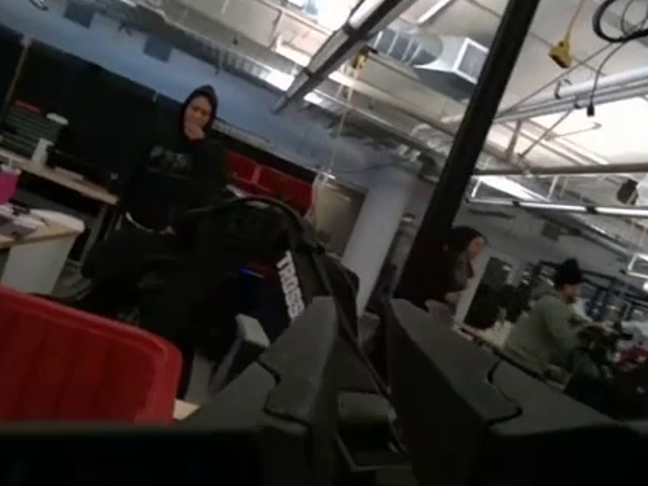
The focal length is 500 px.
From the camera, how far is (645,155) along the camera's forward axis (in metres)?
4.23

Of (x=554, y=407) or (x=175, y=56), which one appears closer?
(x=554, y=407)

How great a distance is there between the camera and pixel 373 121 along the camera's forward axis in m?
5.34

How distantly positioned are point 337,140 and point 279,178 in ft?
3.47

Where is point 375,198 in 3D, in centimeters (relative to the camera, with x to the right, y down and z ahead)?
(54.5, -47.4, 540.5)

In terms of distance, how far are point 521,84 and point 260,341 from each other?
3.20m

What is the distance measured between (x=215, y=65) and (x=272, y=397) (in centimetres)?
551.0

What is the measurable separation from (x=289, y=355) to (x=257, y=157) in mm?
4766

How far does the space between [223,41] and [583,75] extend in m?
3.12

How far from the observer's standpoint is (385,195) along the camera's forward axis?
542.3cm

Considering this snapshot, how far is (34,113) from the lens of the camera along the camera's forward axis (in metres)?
4.52

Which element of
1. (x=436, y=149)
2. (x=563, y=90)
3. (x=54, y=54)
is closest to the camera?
(x=563, y=90)

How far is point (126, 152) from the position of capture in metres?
4.76

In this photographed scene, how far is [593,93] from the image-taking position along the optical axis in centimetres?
339.3

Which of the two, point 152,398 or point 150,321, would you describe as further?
point 150,321

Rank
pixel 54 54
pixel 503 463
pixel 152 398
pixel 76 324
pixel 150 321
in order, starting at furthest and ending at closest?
pixel 54 54 → pixel 150 321 → pixel 76 324 → pixel 152 398 → pixel 503 463

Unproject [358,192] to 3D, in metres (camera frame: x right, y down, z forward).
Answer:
(0.364, -0.543, 5.423)

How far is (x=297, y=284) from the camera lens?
0.44 m

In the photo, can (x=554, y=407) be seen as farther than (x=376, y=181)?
No

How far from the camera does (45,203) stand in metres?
4.37

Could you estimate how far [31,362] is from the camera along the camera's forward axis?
480mm

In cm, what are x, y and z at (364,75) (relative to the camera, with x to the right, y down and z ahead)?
(39.3, -165.0, 491.6)

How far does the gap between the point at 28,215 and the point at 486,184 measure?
14.741 feet
